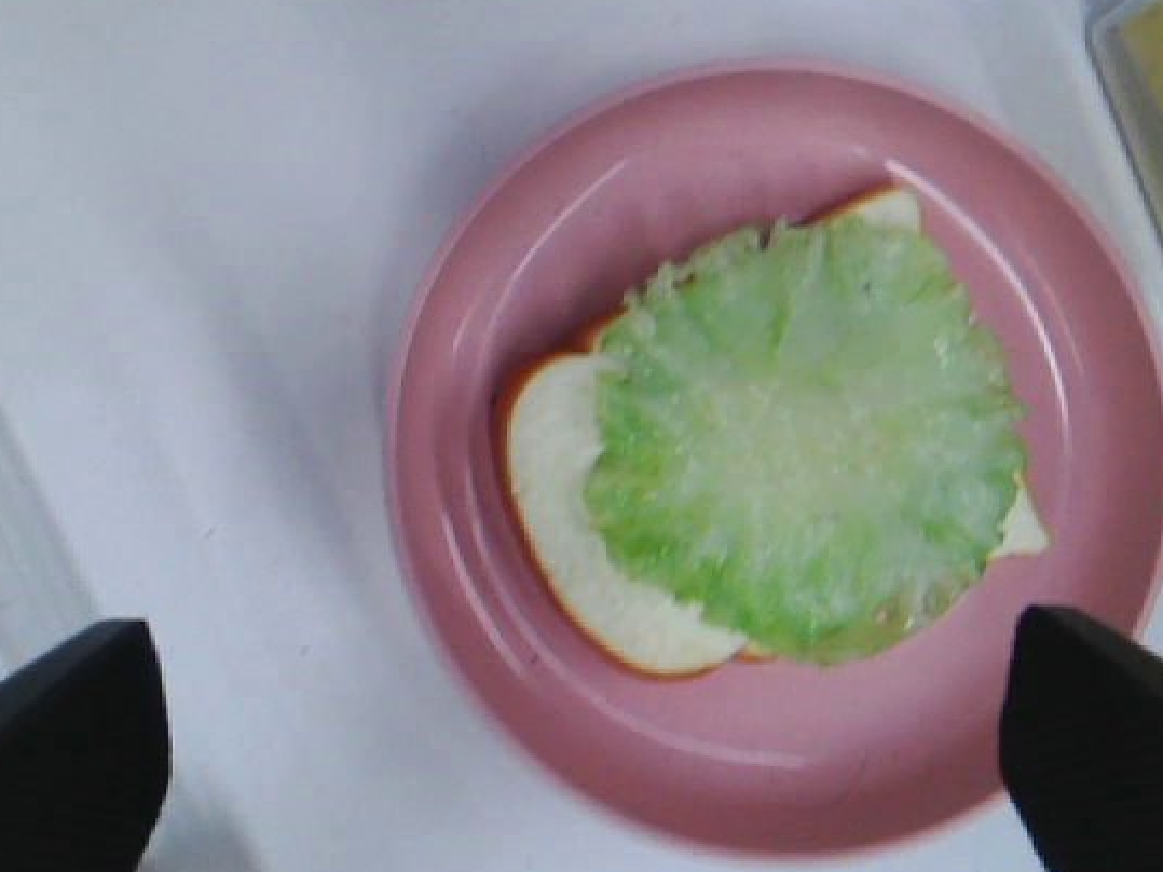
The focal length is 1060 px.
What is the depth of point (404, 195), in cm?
28.6
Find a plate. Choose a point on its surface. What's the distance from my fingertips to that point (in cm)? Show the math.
Where the fingertips would meet: pixel (584, 688), depth ≈ 12.1 cm
Plate: pixel (777, 756), depth ≈ 29.3 cm
Ahead = object depth - fingertip depth = 29.3 - 12.1 = 17.2 cm
Right of the fingertips ≈ 5.3 cm
Down from the fingertips ≈ 6.4 cm
Distance = sqrt(ahead^2 + right^2 + down^2) = sqrt(17.2^2 + 5.3^2 + 6.4^2) = 19.1 cm
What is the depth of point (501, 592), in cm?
28.1
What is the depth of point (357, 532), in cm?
28.5
